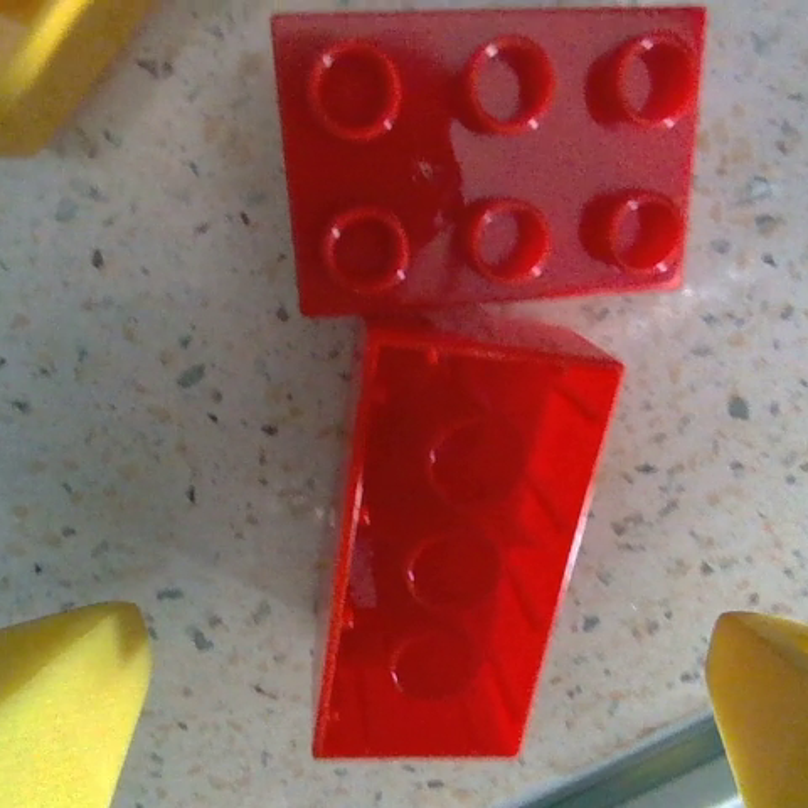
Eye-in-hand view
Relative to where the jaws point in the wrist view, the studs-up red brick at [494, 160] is 64 mm up.
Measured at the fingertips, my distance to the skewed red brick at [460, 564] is 13 mm.
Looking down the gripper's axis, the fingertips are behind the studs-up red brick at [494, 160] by 8 mm.
